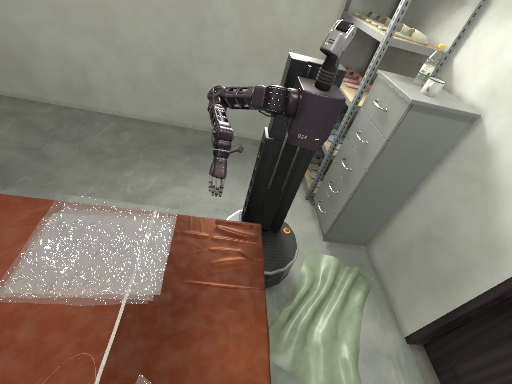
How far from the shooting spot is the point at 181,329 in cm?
82.5

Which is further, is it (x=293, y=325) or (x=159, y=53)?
(x=159, y=53)

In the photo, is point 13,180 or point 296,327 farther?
point 13,180

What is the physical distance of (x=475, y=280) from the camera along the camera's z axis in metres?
1.261

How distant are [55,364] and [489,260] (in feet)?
5.707

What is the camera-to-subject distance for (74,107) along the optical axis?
265.2 cm

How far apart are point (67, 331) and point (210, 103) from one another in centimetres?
93.1

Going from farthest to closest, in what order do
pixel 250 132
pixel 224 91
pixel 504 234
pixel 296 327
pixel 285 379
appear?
1. pixel 250 132
2. pixel 296 327
3. pixel 285 379
4. pixel 504 234
5. pixel 224 91

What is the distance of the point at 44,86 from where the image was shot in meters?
2.499

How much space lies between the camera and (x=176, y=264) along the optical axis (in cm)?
98.3

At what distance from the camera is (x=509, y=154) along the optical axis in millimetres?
1191

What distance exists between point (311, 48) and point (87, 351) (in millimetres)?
2605

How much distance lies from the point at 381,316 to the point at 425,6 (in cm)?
221.1

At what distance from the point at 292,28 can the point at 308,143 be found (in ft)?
5.691

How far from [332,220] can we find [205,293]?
4.132 ft

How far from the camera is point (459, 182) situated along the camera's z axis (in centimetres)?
141.2

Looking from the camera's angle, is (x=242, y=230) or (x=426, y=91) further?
(x=426, y=91)

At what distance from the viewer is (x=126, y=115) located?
8.963ft

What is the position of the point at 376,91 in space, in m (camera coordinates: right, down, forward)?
(0.751, -0.626, 1.591)

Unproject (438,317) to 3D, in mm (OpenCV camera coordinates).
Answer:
(1018, 700, 1425)

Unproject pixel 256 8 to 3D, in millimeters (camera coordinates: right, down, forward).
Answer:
(4, -1533, 2133)

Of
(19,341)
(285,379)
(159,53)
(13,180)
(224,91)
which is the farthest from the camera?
(159,53)

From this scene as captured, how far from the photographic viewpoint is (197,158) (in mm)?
2493
